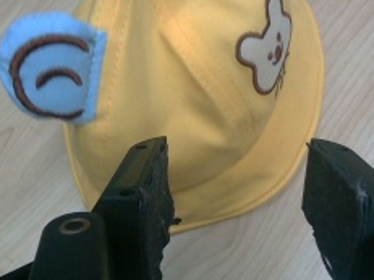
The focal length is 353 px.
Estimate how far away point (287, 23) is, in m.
0.181
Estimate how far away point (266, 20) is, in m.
0.165
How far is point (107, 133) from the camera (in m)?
0.156
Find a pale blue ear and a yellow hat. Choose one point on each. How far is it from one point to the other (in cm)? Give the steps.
Pale blue ear: pixel (50, 65), depth: about 13.0 cm
Yellow hat: pixel (203, 83), depth: about 16.3 cm
Offset in the image plane: about 5.6 cm
Depth offset = 16.3 - 13.0 = 3.3 cm
Distance = sqrt(offset in the image plane^2 + depth offset^2) = sqrt(5.6^2 + 3.3^2) = 6.5 cm
